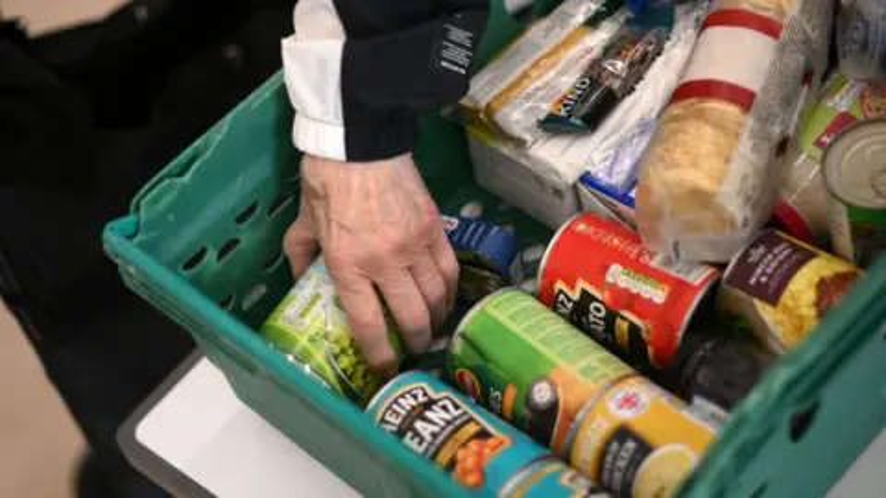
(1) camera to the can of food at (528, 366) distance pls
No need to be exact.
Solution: 107 centimeters
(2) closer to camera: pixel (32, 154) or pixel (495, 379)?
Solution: pixel (495, 379)
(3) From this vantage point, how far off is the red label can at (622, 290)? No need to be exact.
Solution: 112 centimeters
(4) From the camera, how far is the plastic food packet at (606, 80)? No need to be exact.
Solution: 124 centimeters
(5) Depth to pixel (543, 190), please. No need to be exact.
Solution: 125 centimeters
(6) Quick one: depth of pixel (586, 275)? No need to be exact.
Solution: 114 centimeters
